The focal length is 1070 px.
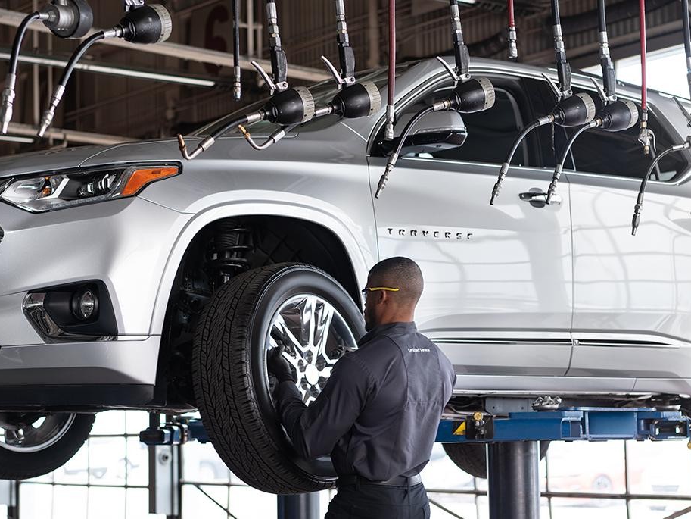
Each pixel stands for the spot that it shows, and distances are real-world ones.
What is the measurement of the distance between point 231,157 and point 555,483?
1157cm

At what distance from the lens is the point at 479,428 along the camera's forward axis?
413cm

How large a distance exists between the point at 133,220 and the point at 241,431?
26.2 inches

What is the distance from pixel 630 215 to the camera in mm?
4328

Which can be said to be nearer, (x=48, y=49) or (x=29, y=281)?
(x=29, y=281)

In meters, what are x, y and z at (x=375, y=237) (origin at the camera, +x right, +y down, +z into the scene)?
(0.10, -0.07, 3.50)

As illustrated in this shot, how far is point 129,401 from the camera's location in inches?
116

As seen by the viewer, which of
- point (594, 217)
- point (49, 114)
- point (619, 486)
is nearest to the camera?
point (49, 114)

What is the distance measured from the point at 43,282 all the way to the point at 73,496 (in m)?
16.5

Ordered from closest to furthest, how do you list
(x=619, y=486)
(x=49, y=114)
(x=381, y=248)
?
(x=49, y=114) → (x=381, y=248) → (x=619, y=486)

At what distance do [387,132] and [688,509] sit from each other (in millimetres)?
10310

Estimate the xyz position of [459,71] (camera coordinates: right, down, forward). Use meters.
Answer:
(0.33, -0.55, 3.14)

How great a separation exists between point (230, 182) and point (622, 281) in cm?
183

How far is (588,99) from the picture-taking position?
3.40 metres

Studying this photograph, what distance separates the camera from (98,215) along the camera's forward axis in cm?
295

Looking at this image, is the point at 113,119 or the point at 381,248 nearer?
the point at 381,248

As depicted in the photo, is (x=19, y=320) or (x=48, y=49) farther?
(x=48, y=49)

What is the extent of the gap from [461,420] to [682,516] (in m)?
9.01

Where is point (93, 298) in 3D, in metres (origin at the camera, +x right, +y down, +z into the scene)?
(-0.70, 0.11, 2.97)

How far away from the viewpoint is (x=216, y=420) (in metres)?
3.04

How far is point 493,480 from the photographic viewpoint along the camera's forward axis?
16.4ft

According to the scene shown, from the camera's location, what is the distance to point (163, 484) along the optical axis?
1659 centimetres

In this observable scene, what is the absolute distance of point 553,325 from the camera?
4010 millimetres
